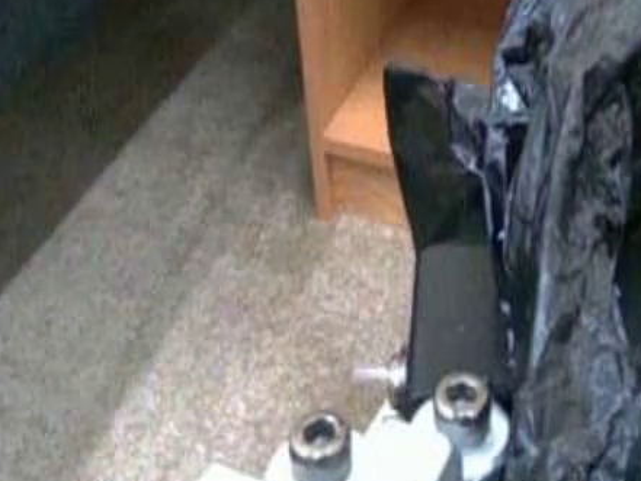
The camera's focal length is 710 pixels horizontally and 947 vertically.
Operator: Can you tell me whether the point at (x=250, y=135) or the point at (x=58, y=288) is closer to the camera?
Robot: The point at (x=58, y=288).
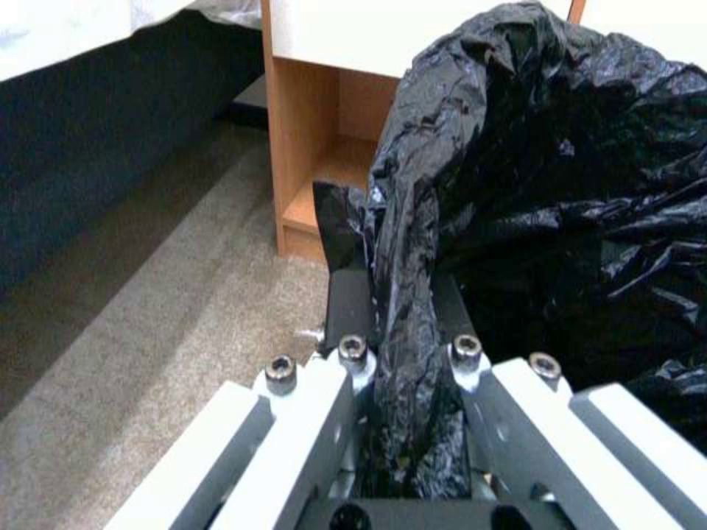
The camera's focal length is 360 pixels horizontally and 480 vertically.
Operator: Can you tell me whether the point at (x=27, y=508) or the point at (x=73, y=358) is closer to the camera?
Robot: The point at (x=27, y=508).
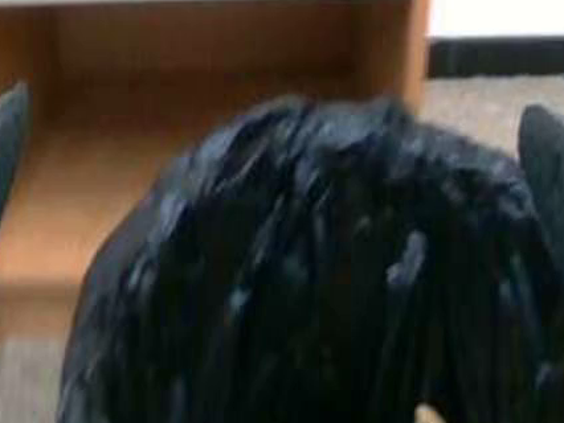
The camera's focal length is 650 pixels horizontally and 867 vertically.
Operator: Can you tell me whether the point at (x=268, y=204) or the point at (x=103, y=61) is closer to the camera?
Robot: The point at (x=268, y=204).
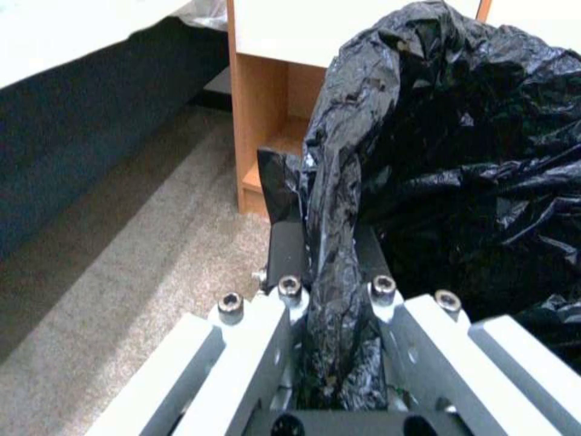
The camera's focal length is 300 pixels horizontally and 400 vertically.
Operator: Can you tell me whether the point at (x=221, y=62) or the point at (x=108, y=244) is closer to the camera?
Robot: The point at (x=108, y=244).
